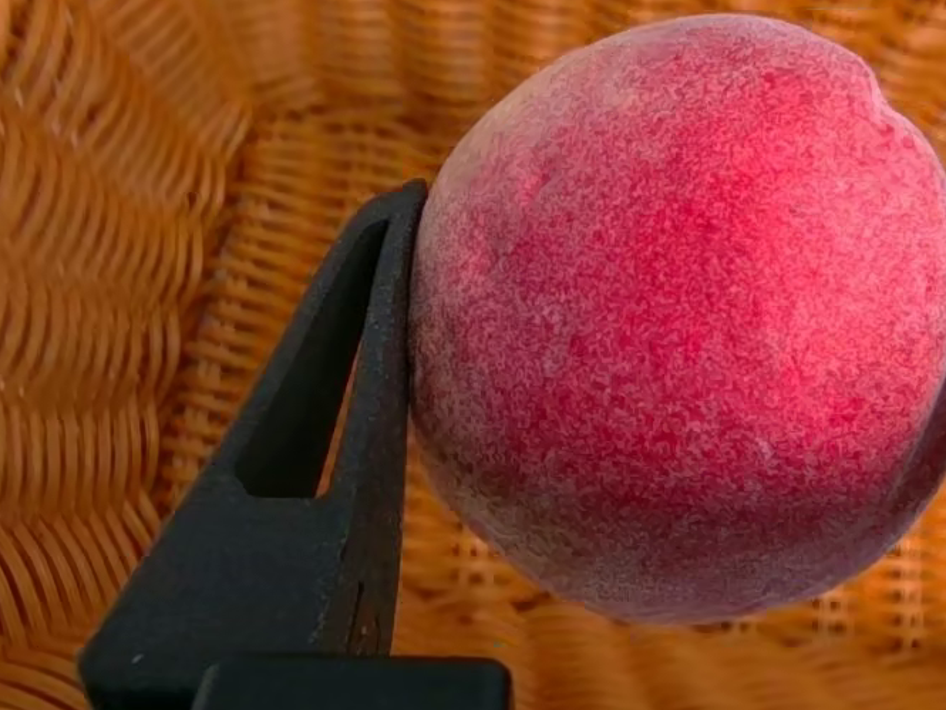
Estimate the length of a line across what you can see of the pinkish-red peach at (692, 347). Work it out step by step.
Real span ≈ 6.8 cm
Edge pixels: (692, 17), (692, 621)
Span in pixels = 621 - 17 = 604 px
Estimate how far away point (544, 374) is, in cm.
9.3
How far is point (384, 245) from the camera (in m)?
0.113
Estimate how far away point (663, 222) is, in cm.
9.2
